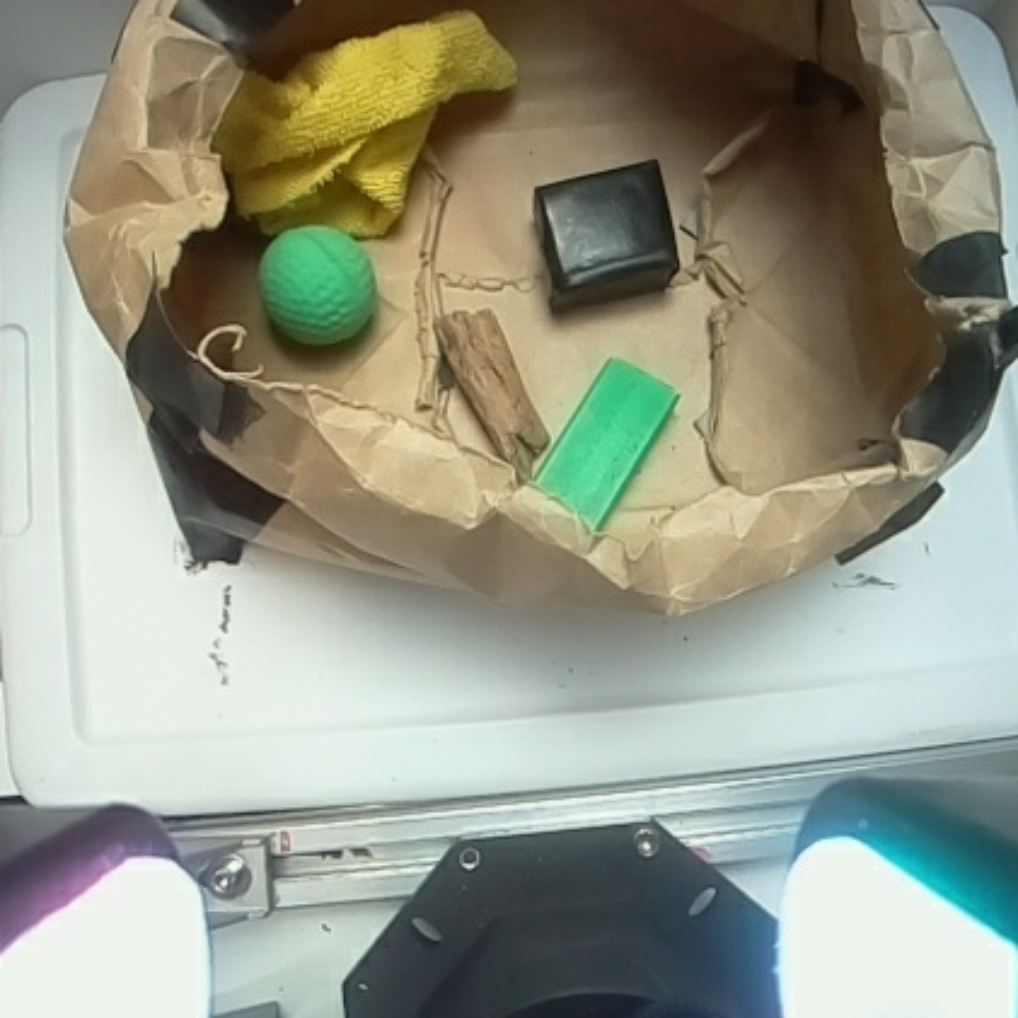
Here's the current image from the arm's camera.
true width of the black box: 4.7 centimeters.
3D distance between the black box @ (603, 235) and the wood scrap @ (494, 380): 6.5 centimeters.
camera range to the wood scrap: 28.0 centimeters.
